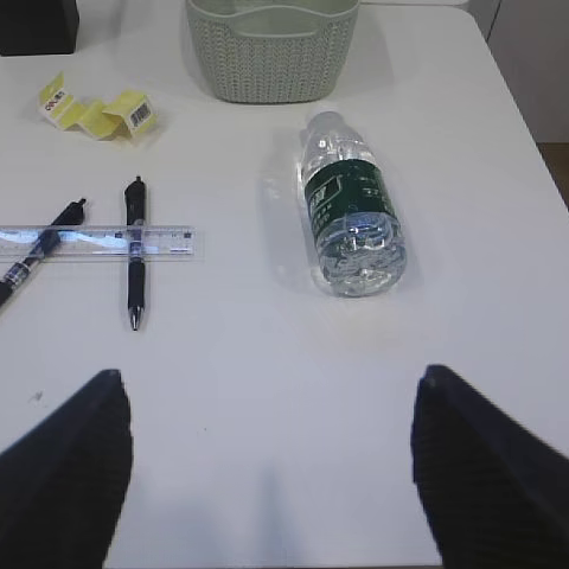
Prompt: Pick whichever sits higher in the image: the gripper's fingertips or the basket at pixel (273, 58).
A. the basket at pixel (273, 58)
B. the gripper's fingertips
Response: A. the basket at pixel (273, 58)

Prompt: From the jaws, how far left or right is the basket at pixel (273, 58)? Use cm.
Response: 1.1 centimetres right

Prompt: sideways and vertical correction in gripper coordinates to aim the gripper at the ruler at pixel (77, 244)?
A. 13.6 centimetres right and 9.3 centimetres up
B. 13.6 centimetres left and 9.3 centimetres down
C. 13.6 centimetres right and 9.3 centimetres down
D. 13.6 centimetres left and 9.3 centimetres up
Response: B. 13.6 centimetres left and 9.3 centimetres down

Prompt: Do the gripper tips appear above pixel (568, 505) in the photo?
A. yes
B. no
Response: A. yes

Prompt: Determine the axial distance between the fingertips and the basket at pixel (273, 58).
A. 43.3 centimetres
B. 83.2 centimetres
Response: A. 43.3 centimetres

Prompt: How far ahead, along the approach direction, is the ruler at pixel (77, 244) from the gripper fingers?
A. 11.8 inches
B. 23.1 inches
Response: A. 11.8 inches

